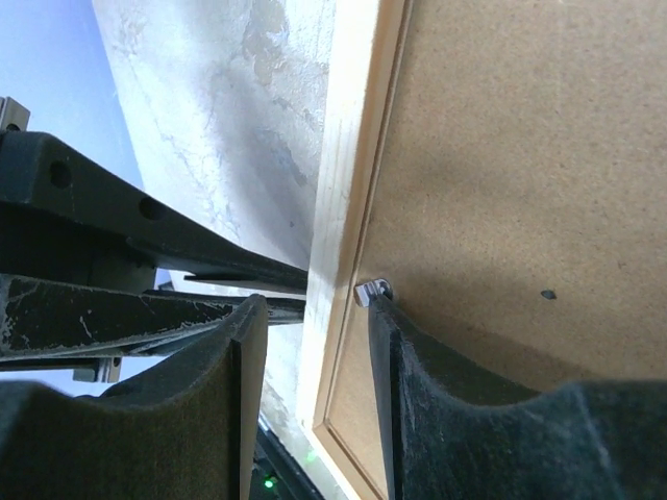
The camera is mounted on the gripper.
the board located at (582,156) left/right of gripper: Right.
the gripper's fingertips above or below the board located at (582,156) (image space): Below.
